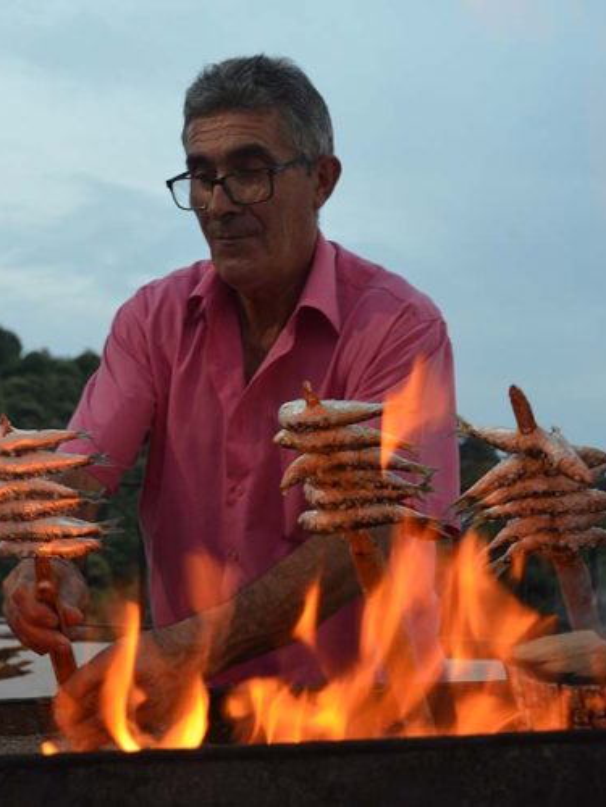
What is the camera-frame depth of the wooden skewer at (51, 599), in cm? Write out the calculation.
Edge pixels: (38, 557), (67, 680)
True size parallel to the image plane ≈ 22.7 cm
Size in pixels = √((67 - 38)² + (680 - 557)²) = 126 px
Focal length ≈ 1280 px
Depth = focal length · true size / size in pixels = 1280 · 22.7 / 126 = 230.6 cm
